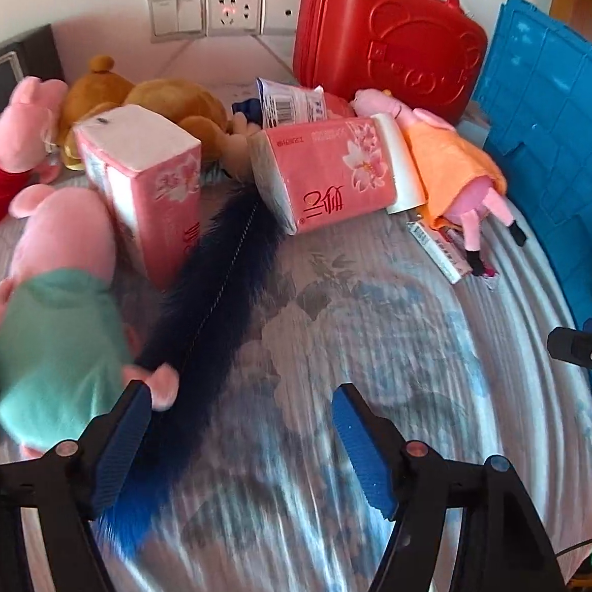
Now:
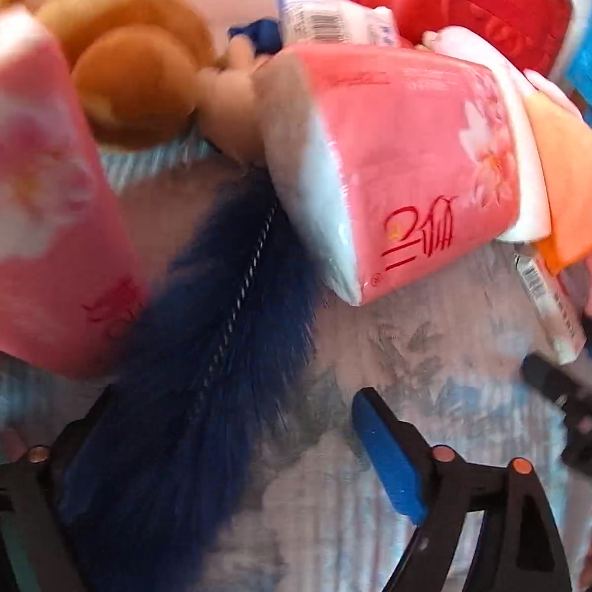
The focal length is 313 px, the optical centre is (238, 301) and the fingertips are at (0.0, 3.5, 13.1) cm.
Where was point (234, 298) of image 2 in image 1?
[236, 247]
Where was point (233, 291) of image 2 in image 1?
[235, 244]
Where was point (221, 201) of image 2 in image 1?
[230, 199]
